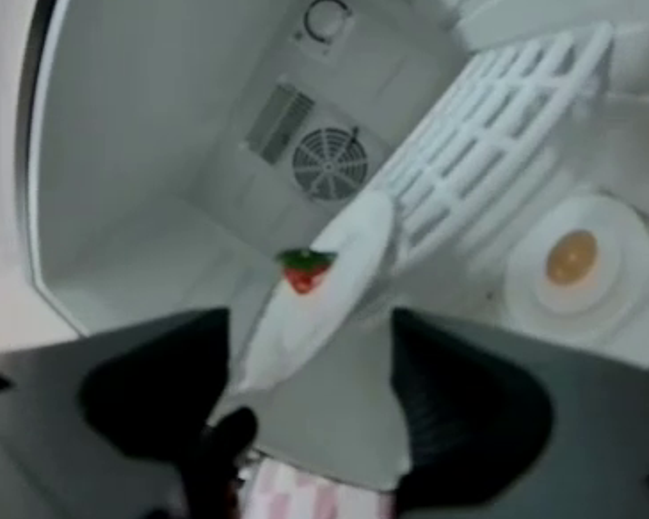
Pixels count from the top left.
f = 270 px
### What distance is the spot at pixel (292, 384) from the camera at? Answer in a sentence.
It's roughly 28.9 centimeters from the lens.

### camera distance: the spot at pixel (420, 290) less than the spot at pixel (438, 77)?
No.

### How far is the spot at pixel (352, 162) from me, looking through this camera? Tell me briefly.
Approximately 26.0 centimeters.

